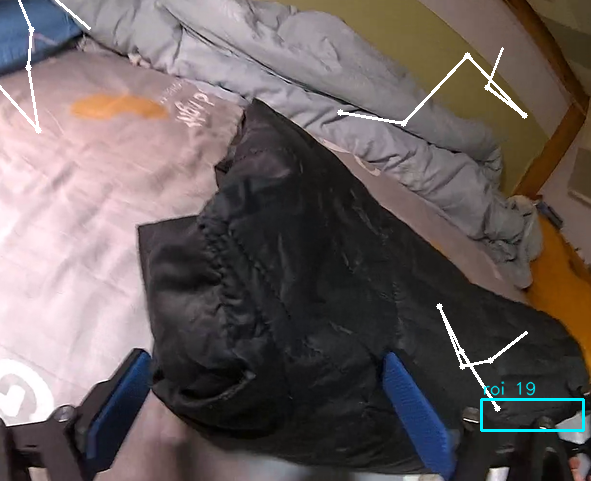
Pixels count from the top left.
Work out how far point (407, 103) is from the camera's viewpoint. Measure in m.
0.597 metres

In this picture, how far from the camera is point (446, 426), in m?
0.062 metres

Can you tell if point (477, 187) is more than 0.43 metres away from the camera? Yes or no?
Yes

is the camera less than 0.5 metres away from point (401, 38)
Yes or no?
No

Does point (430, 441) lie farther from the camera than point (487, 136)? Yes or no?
No

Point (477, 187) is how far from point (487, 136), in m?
0.278 metres

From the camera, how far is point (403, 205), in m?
0.569 metres

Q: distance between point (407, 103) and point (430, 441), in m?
0.683 metres

